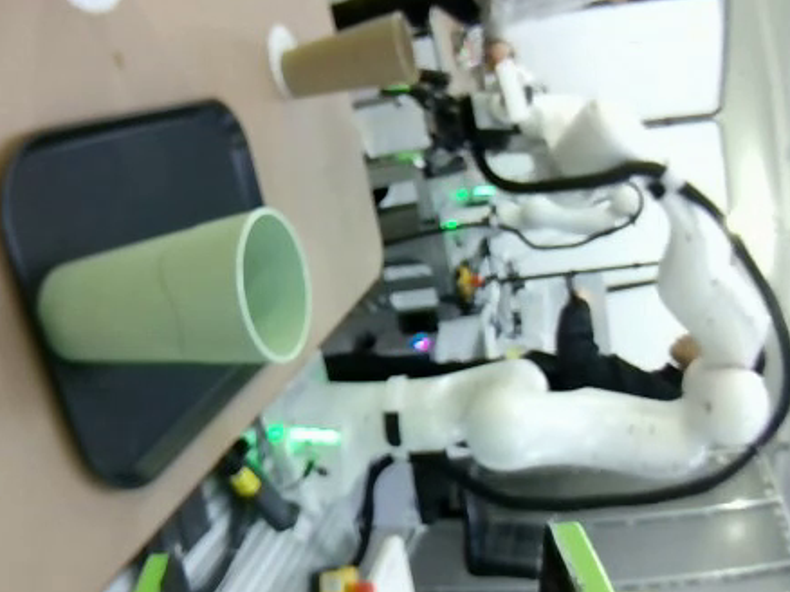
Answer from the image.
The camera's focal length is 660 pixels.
A gripper closing on the green cup needs an opening of about 7.5cm.
In this image, the depth of the green cup is roughly 34.3cm.
